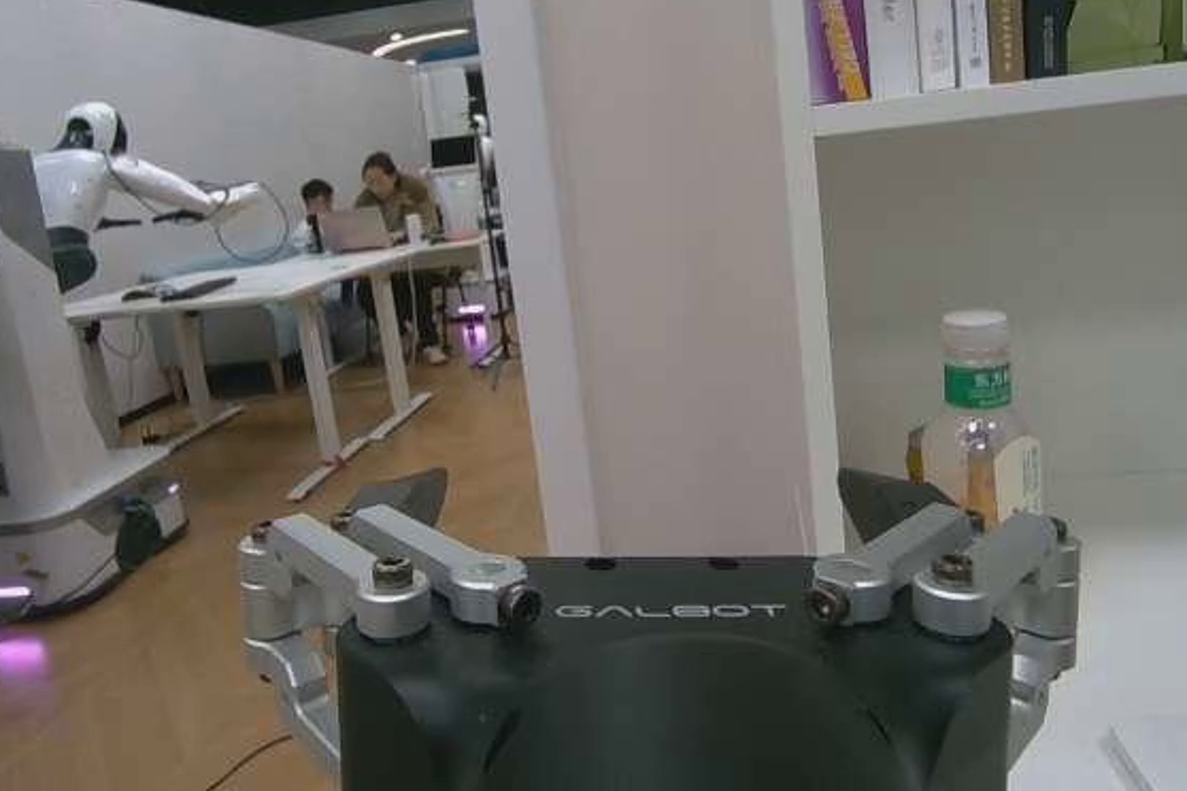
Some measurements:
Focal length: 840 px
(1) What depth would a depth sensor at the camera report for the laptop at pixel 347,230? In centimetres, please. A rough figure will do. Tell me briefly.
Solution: Somewhere near 433 cm.
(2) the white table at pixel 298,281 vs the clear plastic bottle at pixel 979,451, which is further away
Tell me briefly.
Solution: The white table.
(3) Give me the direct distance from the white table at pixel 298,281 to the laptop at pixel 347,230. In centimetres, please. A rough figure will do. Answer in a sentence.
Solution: It's about 118 cm.
